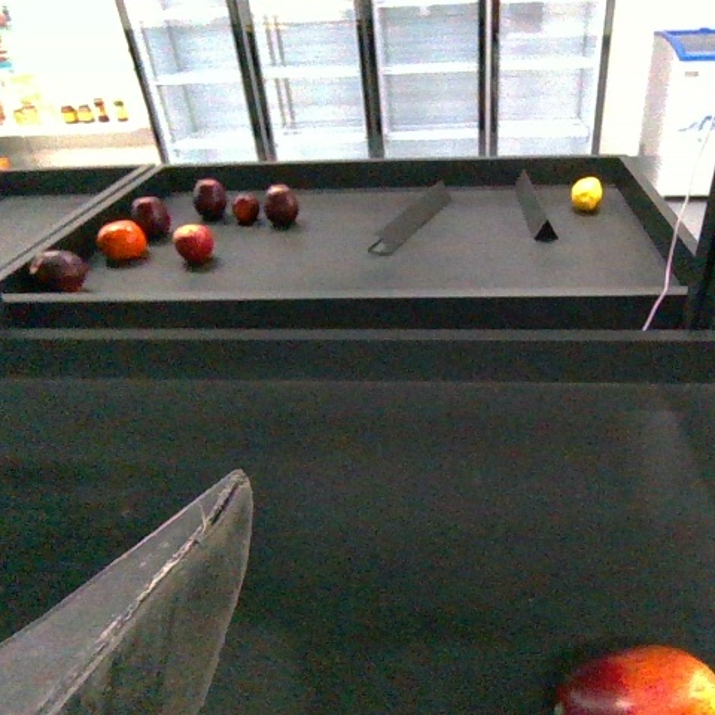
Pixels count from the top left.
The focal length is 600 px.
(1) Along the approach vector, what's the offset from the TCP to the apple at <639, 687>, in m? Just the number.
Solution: 0.169
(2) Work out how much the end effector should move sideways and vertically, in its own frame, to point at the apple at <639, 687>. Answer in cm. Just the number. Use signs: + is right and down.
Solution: 12.8, 33.3
